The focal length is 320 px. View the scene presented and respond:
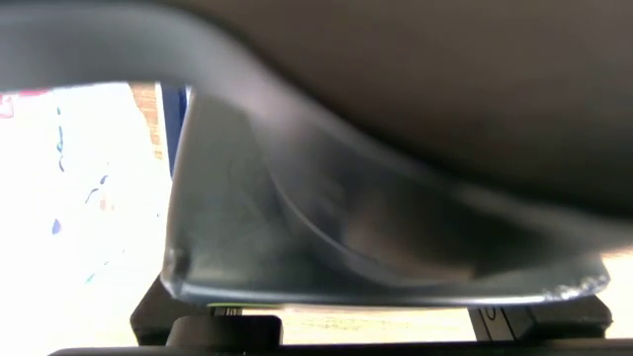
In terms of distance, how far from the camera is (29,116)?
19.7 centimetres

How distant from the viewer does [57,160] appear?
7.59 inches

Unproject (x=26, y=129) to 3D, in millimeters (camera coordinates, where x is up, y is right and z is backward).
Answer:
(28, -179, -197)

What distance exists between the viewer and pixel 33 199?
19.1 cm

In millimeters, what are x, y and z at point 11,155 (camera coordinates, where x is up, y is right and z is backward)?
(11, -187, -196)

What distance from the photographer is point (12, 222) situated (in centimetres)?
18.9

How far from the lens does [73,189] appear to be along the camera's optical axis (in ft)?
0.624

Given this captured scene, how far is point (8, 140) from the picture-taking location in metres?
0.197

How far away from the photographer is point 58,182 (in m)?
0.191

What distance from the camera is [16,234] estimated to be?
0.620 feet

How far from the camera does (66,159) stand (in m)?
0.191
